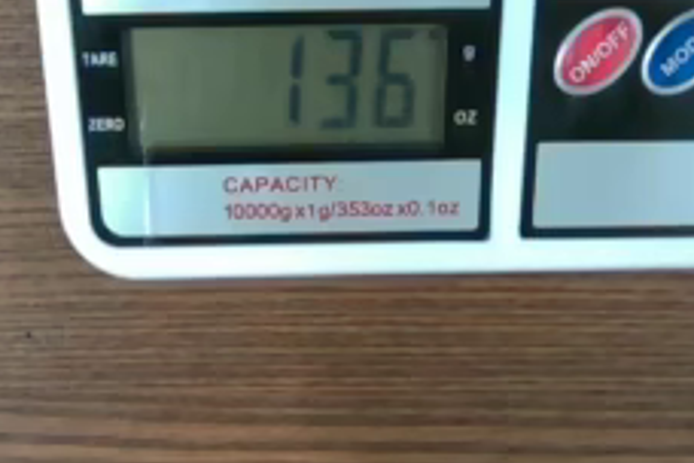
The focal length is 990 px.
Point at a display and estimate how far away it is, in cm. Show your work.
Pixel: (241, 86)
Edge pixels: (133, 91), (443, 85)
Size in pixels = sqrt((443 - 133)^2 + (91 - 85)^2) = 310 px
Physical size: about 5.0 cm
Distance from the camera = focal length * physical size / size in pixels = 990 * 5.0 / 310 = 16.0 cm
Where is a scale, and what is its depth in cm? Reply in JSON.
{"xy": [485, 22], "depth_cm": 15.7}
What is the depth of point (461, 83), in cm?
16.1
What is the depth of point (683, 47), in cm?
15.9
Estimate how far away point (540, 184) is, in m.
0.167
